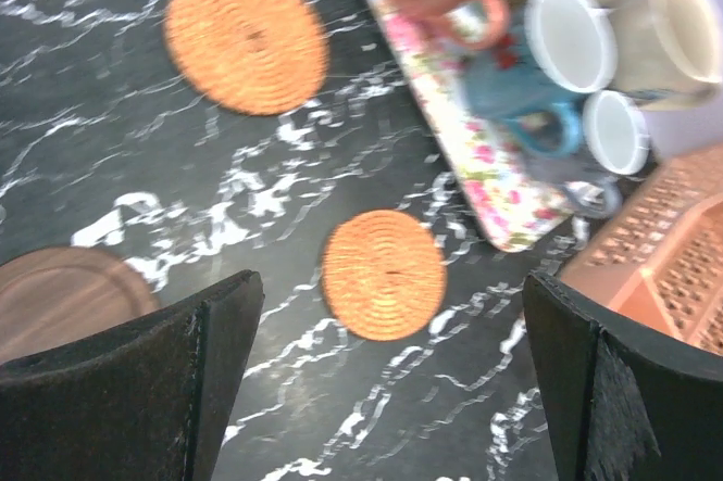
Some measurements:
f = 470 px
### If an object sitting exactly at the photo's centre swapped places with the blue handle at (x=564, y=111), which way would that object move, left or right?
right

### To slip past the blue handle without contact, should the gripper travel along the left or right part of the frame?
left

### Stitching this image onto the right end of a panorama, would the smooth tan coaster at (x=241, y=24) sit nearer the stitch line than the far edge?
yes

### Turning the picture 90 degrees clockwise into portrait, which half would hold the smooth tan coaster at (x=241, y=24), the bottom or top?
top

